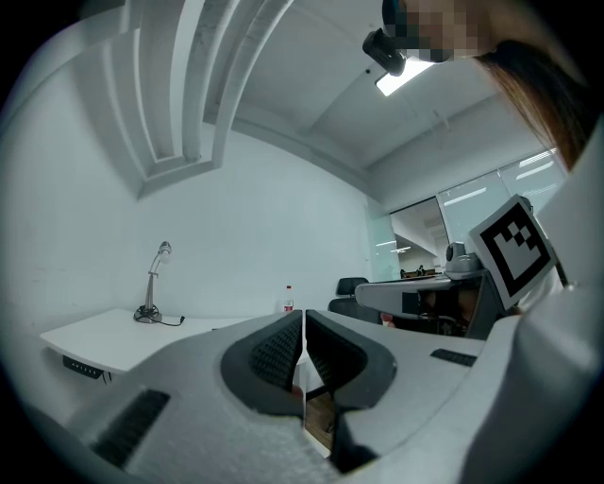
The range from the camera to pixel 395,273 is 221.5 cm.
The range from the camera to pixel 190,309 is 69.5 cm.
The range from the camera to pixel 250,241 is 102.7 cm.
